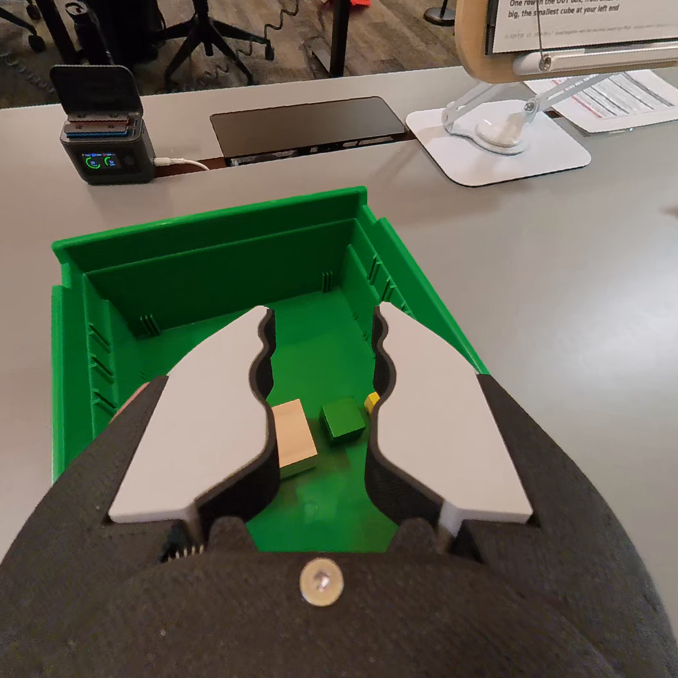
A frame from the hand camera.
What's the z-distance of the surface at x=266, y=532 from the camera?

~237 millimeters

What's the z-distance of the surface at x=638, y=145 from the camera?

~544 millimeters

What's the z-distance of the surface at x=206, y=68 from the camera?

~1846 millimeters

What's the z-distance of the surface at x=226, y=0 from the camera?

~2372 millimeters

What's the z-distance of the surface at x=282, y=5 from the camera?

~2420 millimeters

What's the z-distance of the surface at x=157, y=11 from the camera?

~1823 millimeters

